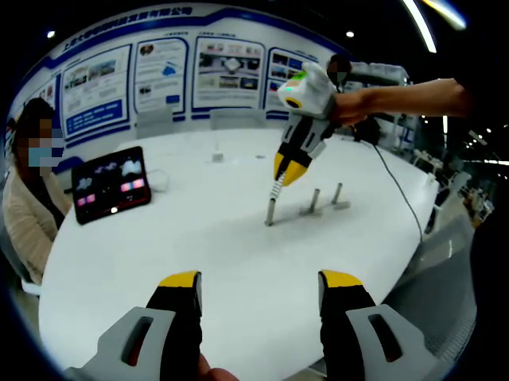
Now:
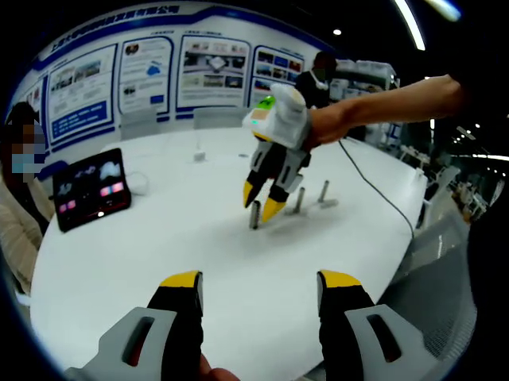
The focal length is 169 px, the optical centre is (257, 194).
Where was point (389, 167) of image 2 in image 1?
[402, 171]
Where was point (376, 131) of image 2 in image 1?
[390, 134]
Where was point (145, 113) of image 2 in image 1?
[160, 113]
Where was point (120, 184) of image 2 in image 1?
[141, 181]
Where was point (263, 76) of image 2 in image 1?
[278, 78]
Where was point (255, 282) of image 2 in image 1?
[271, 276]
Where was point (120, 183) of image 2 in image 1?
[141, 180]
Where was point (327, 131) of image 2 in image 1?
moved
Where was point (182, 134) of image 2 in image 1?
[199, 134]
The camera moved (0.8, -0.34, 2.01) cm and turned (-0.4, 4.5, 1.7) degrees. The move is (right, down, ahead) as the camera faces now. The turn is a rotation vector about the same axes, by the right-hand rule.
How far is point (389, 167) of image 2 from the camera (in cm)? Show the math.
In image 1: (402, 171)
Lens distortion: too large to triangulate
Estimated depth ~ 88.3 cm
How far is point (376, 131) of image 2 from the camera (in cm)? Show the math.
In image 1: (390, 134)
Lens distortion: too large to triangulate
Estimated depth ~ 184.0 cm
